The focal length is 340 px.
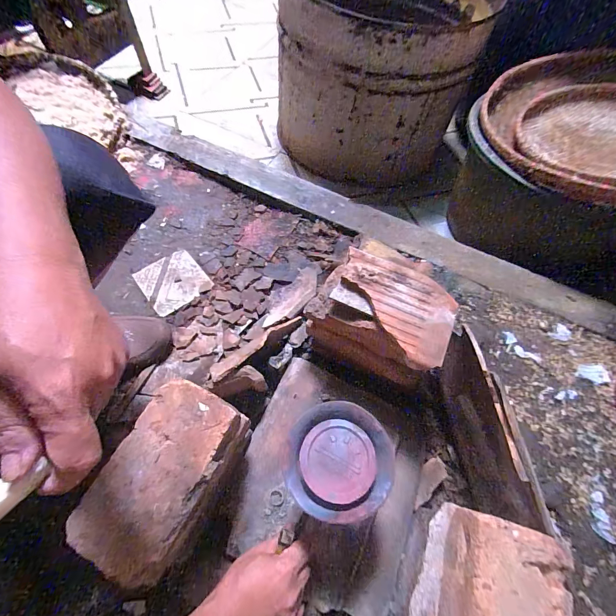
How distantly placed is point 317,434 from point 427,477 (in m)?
0.252

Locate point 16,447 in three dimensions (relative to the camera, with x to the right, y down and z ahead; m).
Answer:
(-0.160, 0.077, 0.184)

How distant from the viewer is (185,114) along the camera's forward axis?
1178 mm

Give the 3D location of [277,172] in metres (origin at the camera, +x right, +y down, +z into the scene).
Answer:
(-0.077, -0.338, 0.834)

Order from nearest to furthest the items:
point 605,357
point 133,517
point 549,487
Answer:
point 133,517 < point 549,487 < point 605,357

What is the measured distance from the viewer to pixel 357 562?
0.461 meters

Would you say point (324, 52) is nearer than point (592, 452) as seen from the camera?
No

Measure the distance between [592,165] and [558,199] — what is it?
0.271 m

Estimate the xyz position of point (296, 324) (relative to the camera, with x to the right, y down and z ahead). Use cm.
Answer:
(-2.2, 3.2, 64.8)

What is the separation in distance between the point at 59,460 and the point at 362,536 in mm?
438

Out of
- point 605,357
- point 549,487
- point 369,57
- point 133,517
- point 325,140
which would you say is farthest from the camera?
point 325,140

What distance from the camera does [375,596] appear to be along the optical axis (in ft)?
1.484

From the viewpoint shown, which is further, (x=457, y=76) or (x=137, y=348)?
(x=457, y=76)

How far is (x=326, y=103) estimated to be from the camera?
0.904 metres

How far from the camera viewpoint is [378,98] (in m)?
0.846

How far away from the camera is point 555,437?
56.4 cm

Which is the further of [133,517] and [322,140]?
[322,140]

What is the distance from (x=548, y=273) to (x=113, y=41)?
1.384m

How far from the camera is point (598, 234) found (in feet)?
2.111

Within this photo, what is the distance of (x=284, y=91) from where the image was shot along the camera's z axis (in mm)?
942

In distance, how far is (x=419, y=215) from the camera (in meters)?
1.034

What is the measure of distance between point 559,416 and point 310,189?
0.685 m

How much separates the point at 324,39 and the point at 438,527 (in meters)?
0.980
